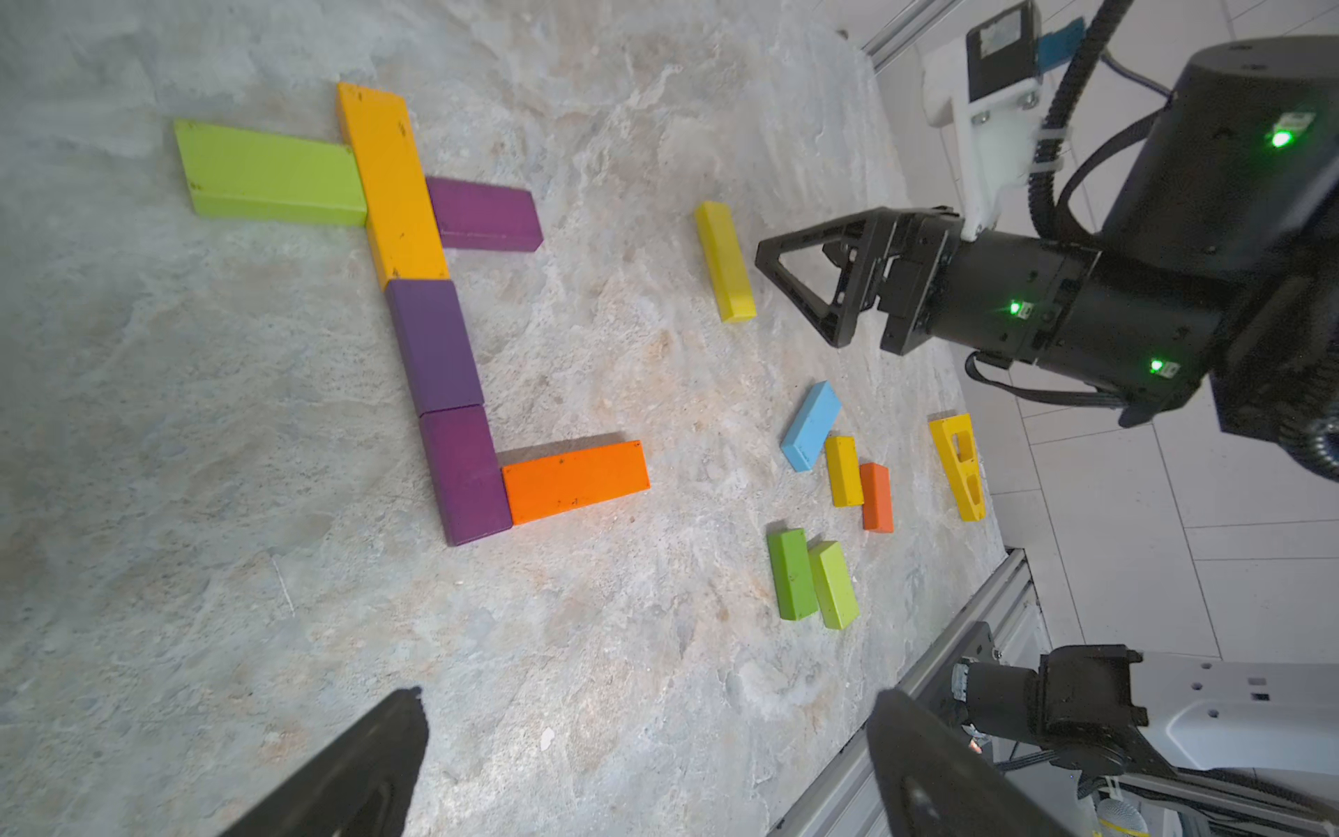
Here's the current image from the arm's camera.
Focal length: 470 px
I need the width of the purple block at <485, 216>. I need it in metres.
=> 0.033m
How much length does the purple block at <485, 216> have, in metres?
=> 0.053m
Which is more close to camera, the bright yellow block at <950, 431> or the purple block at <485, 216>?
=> The purple block
